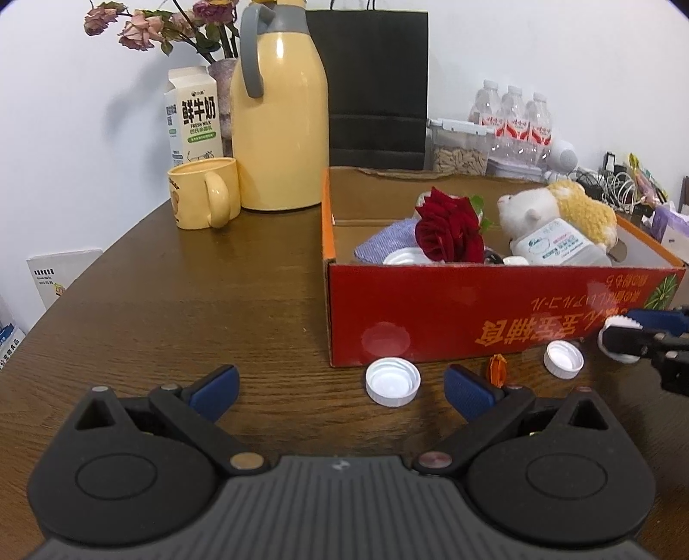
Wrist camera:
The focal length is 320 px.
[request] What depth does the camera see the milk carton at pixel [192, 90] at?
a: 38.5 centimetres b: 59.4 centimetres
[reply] a
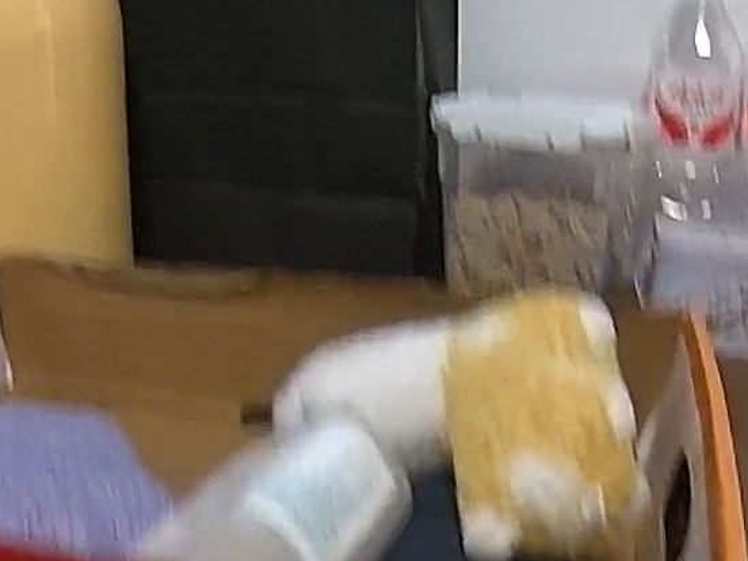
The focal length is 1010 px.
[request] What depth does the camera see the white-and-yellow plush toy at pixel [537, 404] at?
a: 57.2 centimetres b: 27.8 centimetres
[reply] b
